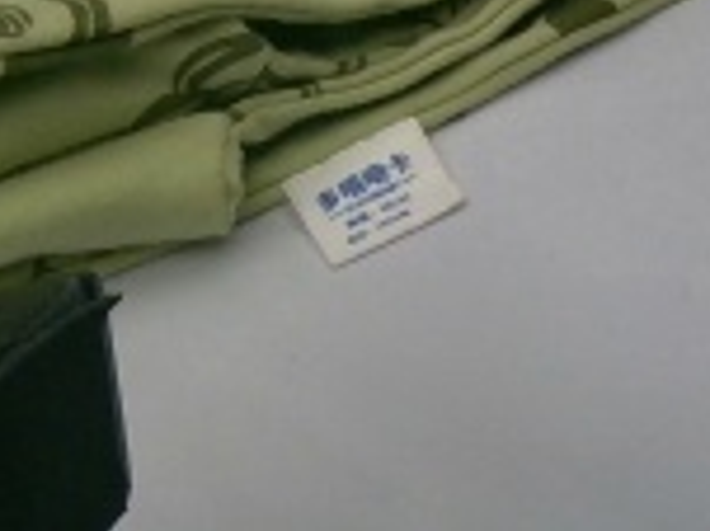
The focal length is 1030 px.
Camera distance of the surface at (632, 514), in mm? 131 millimetres or so.
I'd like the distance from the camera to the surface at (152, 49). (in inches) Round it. Its depth is about 6 inches.
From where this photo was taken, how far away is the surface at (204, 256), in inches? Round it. I'd estimate 7 inches.
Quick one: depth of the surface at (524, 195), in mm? It's about 173 millimetres away.
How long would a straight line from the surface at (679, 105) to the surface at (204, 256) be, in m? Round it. My estimate is 0.09 metres.
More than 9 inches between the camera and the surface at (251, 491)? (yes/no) no
